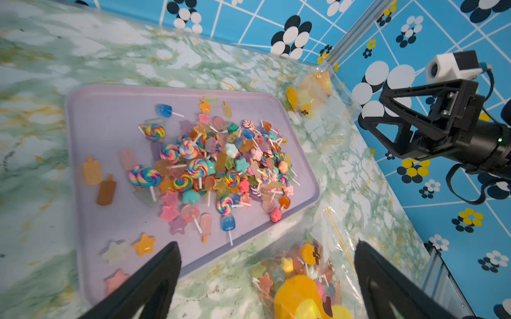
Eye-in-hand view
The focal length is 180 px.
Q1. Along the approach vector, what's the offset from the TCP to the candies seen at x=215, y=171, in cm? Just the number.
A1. 17.2

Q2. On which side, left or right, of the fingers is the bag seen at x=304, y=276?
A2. right

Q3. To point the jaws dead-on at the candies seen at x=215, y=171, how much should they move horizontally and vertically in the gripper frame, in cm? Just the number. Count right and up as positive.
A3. (-7.5, -6.5)

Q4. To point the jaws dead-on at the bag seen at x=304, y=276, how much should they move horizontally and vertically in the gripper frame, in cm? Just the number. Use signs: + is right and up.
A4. (5.8, -18.5)

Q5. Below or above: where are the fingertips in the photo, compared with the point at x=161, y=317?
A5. above

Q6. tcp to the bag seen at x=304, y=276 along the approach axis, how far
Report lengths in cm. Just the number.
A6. 9.3

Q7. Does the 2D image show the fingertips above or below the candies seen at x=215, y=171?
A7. below

